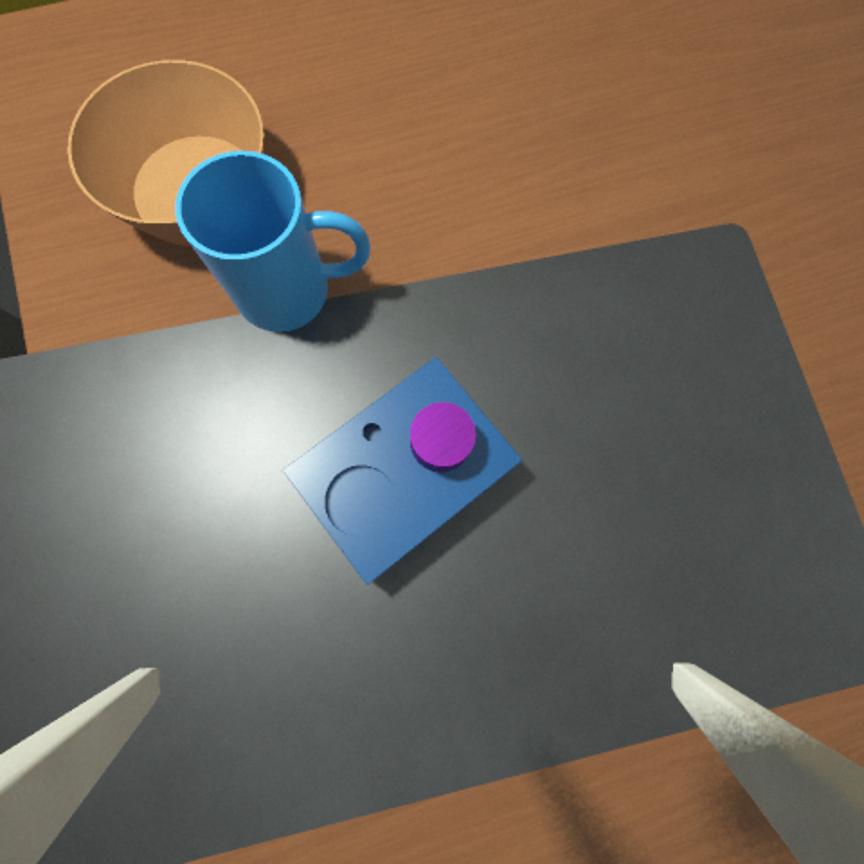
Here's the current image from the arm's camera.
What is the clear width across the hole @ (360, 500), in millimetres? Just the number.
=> 45
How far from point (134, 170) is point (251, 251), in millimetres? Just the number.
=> 118
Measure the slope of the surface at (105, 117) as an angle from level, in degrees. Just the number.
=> 74
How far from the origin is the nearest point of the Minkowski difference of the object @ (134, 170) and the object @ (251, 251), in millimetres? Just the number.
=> 6
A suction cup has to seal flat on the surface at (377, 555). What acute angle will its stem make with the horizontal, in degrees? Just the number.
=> 90
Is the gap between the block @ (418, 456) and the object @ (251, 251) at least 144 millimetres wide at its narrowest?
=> No.
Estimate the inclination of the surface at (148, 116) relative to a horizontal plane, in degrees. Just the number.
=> 71
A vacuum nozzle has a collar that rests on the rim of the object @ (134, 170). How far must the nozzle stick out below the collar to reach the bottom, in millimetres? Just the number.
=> 50
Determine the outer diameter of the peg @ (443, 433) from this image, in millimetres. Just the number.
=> 39
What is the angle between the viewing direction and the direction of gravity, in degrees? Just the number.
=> 13
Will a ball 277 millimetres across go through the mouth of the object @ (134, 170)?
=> No.
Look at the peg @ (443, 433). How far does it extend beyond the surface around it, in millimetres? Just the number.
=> 26
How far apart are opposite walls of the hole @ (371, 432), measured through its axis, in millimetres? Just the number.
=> 12
